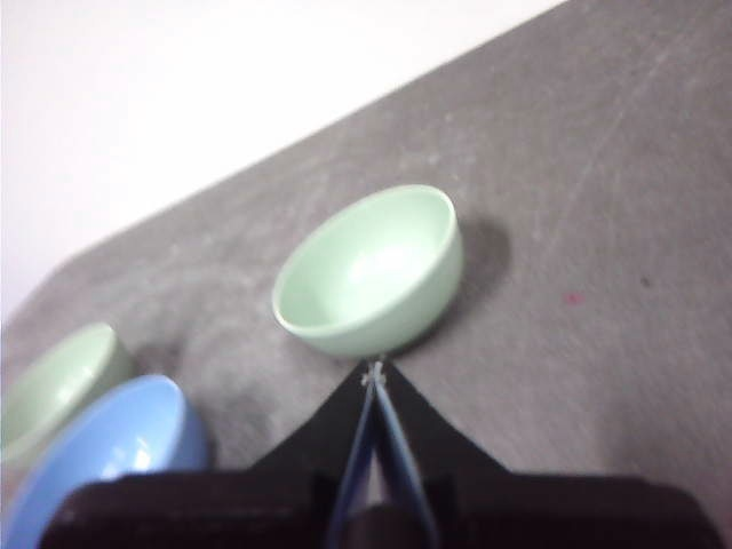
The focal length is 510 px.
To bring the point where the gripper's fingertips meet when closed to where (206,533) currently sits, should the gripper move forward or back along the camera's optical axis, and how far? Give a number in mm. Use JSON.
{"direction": "back", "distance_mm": 80}

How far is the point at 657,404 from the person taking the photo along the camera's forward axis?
0.741ft

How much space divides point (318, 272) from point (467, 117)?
281 mm

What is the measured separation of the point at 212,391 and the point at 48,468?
118 millimetres

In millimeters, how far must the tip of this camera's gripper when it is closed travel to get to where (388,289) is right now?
247

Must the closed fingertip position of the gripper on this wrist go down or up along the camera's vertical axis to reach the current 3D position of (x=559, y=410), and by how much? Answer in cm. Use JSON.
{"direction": "down", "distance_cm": 4.0}

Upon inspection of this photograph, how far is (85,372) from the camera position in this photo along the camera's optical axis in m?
0.500

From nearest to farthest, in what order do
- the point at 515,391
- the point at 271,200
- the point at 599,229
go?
the point at 515,391, the point at 599,229, the point at 271,200

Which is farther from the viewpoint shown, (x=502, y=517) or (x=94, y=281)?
(x=94, y=281)

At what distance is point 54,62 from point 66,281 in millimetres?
383

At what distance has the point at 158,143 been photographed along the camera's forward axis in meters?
0.805

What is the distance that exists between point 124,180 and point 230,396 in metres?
0.599

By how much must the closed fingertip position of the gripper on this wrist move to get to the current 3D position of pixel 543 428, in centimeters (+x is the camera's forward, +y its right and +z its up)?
(11.1, 8.0, -4.8)

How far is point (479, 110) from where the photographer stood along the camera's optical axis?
0.555 m

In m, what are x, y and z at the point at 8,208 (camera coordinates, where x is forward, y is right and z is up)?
(0.911, -0.646, 0.113)

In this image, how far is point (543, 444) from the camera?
0.784ft

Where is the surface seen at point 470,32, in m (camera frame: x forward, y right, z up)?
(0.664, 0.122, 0.308)

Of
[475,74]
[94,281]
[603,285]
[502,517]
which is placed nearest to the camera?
[502,517]

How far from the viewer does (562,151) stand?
16.24 inches

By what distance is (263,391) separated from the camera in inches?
14.96

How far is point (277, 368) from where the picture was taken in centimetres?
39.3

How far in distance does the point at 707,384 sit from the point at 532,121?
0.314m

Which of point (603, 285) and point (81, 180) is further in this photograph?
point (81, 180)

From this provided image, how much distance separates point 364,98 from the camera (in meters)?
0.730

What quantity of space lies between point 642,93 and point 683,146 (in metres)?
0.094

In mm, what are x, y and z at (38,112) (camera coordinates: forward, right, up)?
(792, -516, 246)

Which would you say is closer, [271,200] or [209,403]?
[209,403]
